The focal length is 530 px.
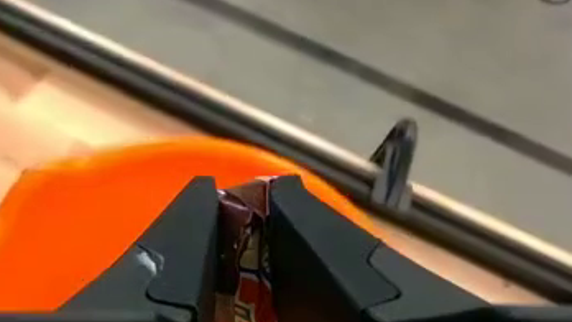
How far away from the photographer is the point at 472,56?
6.323 ft

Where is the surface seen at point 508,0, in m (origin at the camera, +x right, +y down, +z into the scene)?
(0.854, -0.627, 2.187)

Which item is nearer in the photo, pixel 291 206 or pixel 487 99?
pixel 291 206

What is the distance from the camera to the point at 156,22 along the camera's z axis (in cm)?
164.4

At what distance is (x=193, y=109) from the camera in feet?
1.256

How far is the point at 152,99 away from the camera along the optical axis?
1.272 feet

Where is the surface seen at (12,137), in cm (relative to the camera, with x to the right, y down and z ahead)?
(-18.7, -1.5, 34.4)

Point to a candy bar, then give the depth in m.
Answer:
[244,298], 0.096 m

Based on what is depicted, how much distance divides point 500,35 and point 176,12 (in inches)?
46.29

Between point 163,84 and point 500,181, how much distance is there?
142.1 cm

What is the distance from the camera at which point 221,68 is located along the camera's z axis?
1.598 metres

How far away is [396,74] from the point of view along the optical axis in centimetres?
178.0

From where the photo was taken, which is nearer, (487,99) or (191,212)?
(191,212)

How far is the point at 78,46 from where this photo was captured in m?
0.388

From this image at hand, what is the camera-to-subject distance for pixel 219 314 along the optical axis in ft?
0.314

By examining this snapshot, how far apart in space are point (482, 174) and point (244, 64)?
2.463ft

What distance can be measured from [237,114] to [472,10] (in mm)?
1931

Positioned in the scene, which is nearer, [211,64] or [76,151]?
[76,151]
